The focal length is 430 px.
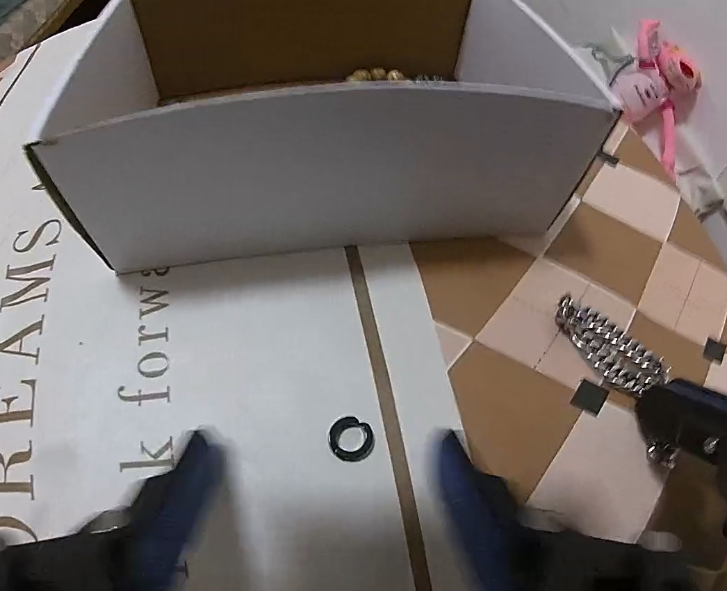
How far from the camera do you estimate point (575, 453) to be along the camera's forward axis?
0.423 feet

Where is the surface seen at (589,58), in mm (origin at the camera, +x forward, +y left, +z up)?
(728, -501, 518)

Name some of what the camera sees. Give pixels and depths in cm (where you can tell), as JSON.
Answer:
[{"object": "small black ring", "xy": [350, 437]}, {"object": "open white cardboard box", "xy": [320, 179], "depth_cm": 12.5}]

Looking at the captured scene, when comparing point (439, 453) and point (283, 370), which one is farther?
point (283, 370)

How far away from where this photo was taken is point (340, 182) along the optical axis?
0.129 m

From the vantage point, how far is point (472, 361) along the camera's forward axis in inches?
5.63

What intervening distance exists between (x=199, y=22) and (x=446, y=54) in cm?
13.3

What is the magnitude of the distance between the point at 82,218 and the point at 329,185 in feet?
0.266

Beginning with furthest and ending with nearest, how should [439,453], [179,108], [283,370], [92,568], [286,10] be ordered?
[286,10] > [283,370] > [439,453] > [179,108] > [92,568]

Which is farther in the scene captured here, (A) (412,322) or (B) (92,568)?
(A) (412,322)

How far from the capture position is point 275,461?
0.121 m

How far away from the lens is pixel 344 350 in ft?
0.462

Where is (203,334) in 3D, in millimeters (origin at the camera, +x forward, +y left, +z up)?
(139, 55, -13)

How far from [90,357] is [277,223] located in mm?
84

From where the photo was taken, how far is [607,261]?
0.563ft

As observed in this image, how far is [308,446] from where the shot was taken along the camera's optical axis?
4.88 inches

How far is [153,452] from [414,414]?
8.5cm

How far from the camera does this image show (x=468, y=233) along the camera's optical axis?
0.166 m
